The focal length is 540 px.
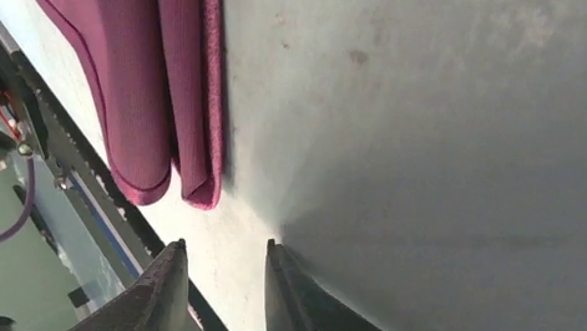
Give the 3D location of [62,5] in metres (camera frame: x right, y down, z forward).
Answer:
(-0.088, -0.061, 0.199)

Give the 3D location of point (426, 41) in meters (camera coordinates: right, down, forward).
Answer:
(0.018, -0.017, 0.079)

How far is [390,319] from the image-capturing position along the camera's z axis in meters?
0.12

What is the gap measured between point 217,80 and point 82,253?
1.629ft

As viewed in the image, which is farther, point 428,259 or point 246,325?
point 246,325

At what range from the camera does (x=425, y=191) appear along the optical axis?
9.3cm

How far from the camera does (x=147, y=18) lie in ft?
0.40

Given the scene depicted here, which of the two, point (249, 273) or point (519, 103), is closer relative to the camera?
point (519, 103)

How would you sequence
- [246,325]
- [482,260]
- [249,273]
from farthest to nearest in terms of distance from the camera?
1. [246,325]
2. [249,273]
3. [482,260]

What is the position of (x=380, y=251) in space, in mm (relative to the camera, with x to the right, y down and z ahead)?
(17, 18, 111)

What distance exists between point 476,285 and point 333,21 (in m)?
0.05

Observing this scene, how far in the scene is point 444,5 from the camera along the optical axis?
7.4cm

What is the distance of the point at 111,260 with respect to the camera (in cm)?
39.6

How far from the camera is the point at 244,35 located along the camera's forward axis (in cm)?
11.7

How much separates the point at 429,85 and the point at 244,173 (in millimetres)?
74

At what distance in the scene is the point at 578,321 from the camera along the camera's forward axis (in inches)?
3.12

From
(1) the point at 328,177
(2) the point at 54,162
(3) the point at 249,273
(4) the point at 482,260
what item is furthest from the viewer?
(2) the point at 54,162

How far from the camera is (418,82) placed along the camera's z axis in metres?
0.08

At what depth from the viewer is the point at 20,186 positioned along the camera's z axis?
92.7cm

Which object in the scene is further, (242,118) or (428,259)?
(242,118)

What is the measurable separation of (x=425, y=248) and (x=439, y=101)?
3.0cm

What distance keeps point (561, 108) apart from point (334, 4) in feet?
0.13

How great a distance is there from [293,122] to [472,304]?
0.05m
